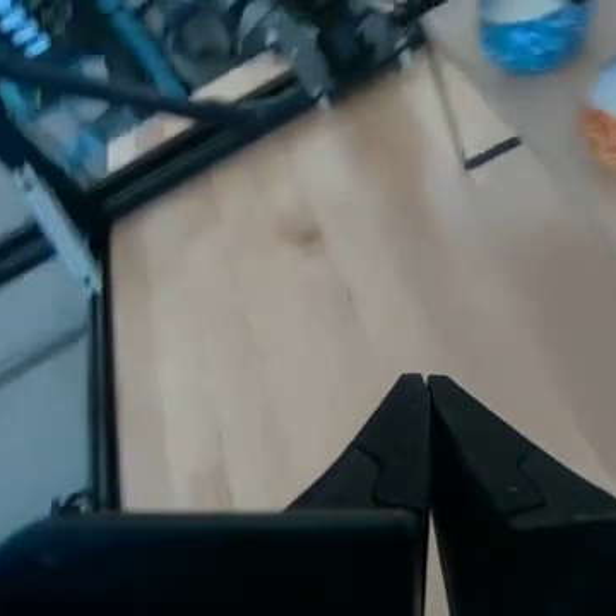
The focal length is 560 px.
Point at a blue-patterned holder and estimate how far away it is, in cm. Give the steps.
Pixel: (534, 45)
Edge pixels: (481, 37), (584, 37)
Size in the image = 584 - 481 = 103 px
Physical size ≈ 5.6 cm
Distance = focal length × physical size / size in the image = 560 × 5.6 / 103 = 30.4 cm
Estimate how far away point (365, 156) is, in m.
0.565
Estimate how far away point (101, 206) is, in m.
0.659
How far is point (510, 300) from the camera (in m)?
0.410
